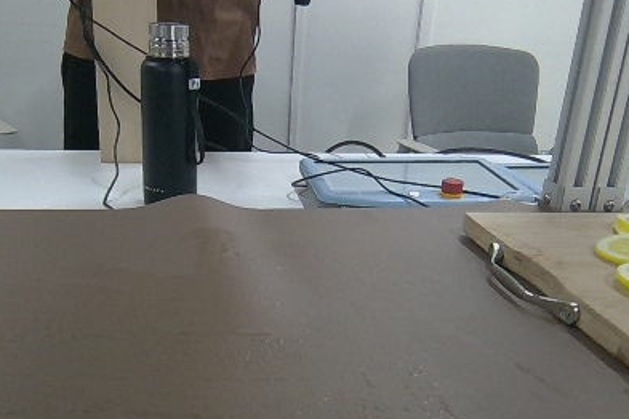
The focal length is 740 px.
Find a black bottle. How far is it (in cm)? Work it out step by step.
Position in the image: (170, 83)
Edges: (141, 113), (197, 111)
Span in pixels = sqrt((197 - 141)**2 + (113 - 111)**2) = 56 px
Physical span ~ 7.0 cm
Depth = focal length * physical span / span in pixels = 740 * 7.0 / 56 = 92.5 cm
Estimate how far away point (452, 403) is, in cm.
35.9
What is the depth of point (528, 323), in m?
0.447
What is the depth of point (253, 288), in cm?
47.3
